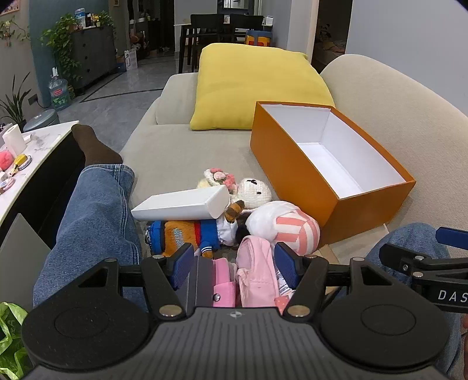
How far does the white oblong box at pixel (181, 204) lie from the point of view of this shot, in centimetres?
Roughly 26.8cm from the viewpoint.
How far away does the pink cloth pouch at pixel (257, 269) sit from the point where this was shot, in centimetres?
It's about 23.4cm away.
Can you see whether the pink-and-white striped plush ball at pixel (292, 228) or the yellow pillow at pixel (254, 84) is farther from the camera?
I'd go with the yellow pillow.
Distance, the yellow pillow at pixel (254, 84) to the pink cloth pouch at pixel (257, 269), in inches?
It comes to 19.1in.
